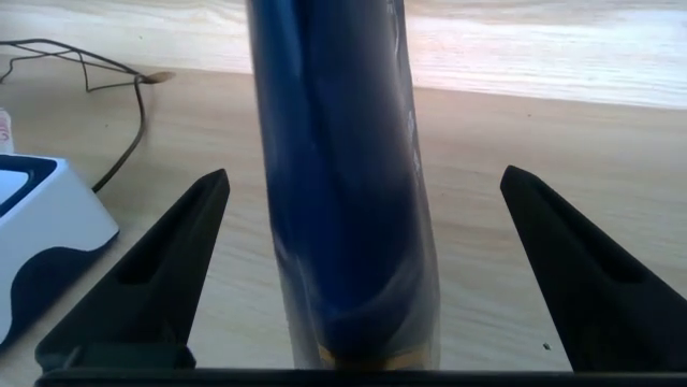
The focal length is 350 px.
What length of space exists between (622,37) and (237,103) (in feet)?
1.266

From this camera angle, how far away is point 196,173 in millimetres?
313

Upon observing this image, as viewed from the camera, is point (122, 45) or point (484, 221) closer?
point (484, 221)

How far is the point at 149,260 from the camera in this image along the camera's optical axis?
8.0 centimetres

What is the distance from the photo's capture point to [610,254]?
79mm

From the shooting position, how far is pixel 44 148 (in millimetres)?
380

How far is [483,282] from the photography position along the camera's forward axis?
0.205 m

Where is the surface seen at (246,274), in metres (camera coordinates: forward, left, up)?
(0.220, 0.061, -0.050)

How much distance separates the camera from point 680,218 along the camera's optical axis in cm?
22.8

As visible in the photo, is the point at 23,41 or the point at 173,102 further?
the point at 23,41

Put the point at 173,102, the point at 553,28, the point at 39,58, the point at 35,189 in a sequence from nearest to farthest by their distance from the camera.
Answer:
the point at 35,189 → the point at 553,28 → the point at 173,102 → the point at 39,58

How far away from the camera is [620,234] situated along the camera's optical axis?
0.731 ft

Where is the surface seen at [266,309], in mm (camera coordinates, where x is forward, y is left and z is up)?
(200, 44, -65)

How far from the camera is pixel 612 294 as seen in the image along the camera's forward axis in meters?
0.073

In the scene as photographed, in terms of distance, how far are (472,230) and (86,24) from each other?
659 mm

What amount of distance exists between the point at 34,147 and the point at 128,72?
0.205 meters

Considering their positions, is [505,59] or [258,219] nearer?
[258,219]

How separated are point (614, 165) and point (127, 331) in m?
0.331

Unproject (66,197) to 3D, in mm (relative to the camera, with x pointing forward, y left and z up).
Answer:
(216, 173, -1)

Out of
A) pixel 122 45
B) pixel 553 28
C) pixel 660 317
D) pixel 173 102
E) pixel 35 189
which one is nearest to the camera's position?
pixel 660 317

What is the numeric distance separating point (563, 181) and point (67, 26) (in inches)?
29.36

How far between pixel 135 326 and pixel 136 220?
0.238m

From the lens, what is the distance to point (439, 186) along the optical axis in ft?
0.881
